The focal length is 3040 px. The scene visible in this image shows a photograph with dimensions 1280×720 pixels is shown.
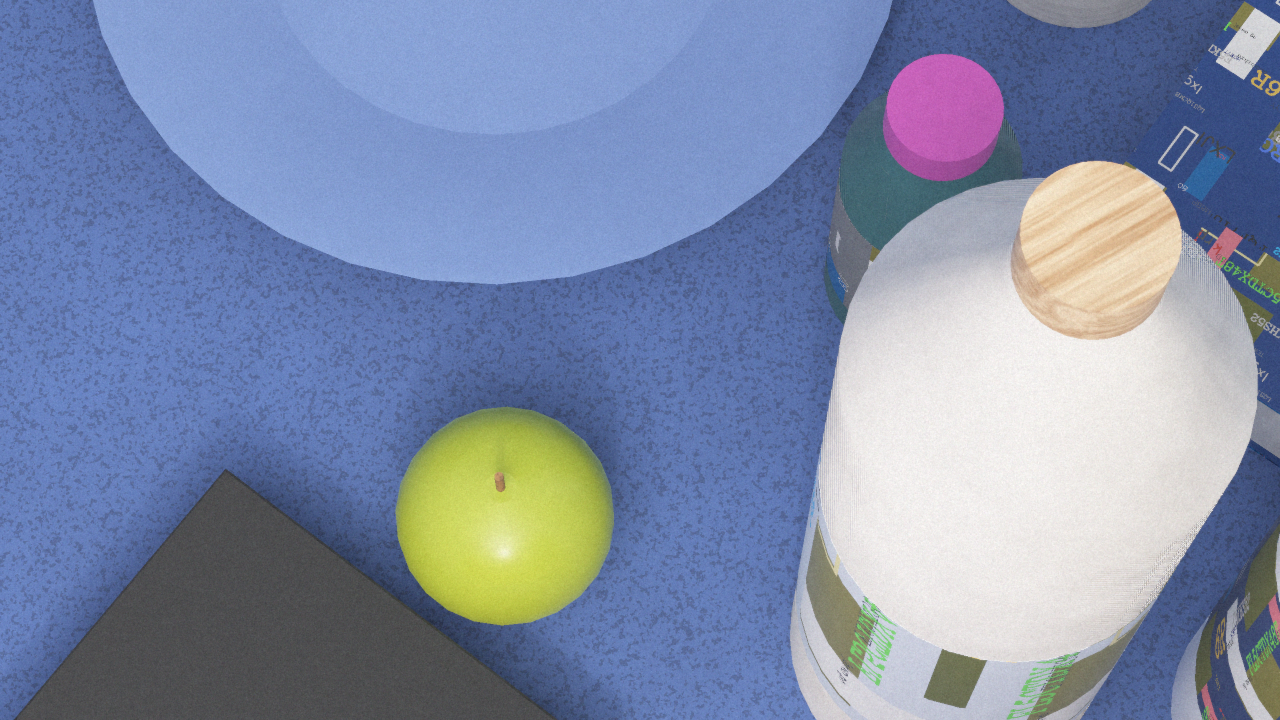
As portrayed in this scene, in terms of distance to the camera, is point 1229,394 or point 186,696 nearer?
point 1229,394

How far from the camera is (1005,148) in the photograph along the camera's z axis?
31.51 inches

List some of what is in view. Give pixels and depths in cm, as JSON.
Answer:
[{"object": "bottle", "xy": [1016, 450], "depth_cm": 60.3}]

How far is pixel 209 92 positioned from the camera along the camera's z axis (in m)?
0.899

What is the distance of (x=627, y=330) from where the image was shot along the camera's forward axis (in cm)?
88.9

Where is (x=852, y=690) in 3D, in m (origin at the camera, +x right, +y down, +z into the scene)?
(0.055, 0.085, 0.785)

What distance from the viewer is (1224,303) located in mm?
629

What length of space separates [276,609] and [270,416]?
71 millimetres

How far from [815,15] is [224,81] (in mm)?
177

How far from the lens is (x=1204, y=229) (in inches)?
33.87

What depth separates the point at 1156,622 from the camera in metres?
0.860

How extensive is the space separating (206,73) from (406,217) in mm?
76

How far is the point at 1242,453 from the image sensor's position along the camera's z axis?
63.2cm

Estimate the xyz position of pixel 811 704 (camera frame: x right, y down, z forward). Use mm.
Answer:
(48, 96, 845)

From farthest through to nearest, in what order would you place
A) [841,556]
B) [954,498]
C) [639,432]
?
[639,432] → [841,556] → [954,498]

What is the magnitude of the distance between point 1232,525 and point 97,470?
326 millimetres

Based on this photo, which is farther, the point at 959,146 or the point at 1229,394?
the point at 959,146

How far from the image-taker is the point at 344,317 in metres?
0.890
